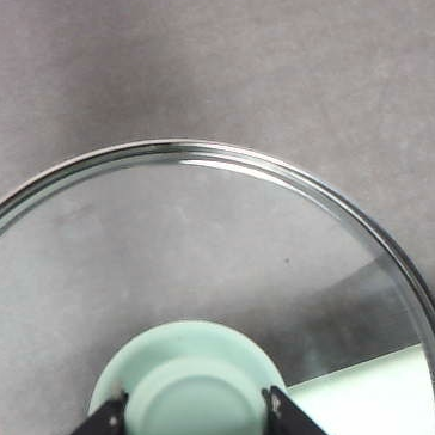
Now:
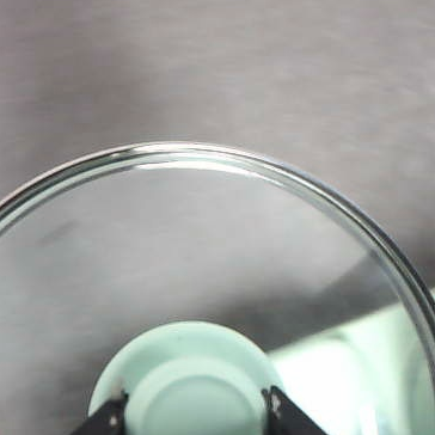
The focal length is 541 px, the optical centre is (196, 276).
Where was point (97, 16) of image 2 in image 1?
[194, 20]
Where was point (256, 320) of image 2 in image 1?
[356, 326]
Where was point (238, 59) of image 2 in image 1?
[336, 59]
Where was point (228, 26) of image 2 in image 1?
[326, 27]
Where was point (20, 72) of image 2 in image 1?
[120, 76]
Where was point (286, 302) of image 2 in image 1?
[387, 308]
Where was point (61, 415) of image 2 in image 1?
hidden
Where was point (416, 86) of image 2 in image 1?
out of view
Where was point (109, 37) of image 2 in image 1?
[206, 40]
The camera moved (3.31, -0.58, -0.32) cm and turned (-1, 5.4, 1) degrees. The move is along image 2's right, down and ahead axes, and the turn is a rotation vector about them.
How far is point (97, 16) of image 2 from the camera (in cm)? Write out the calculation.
Same point in image 1: (194, 20)
Lens distortion: small
With the camera's turn undone = (194, 20) rotated by (1, -5.4, -1) degrees = (138, 7)
Disparity in x = 138 − 97 = 41 px
Pixels from centre = 138 − 196 = -58 px
Depth = (focal length × move right − pixels from centre × move ahead) ÷ disparity = (541 × 3.31 − (-58) × (-0.32)) ÷ 41 = (1790.71 − 18.56) ÷ 41 = 1772.15 ÷ 41 = 43.2 cm
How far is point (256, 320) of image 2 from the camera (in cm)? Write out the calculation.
Same point in image 1: (356, 326)
Lens distortion: small
With the camera's turn undone = (356, 326) rotated by (1, -5.4, -1) degrees = (302, 313)
Disparity in x = 302 − 256 = 46 px
Pixels from centre = 302 − 196 = 106 px
Depth = (focal length × move right − pixels from centre × move ahead) ÷ disparity = (541 × 3.31 − 106 × (-0.32)) ÷ 46 = (1790.71 − (-33.92)) ÷ 46 = 1824.63 ÷ 46 = 39.7 cm
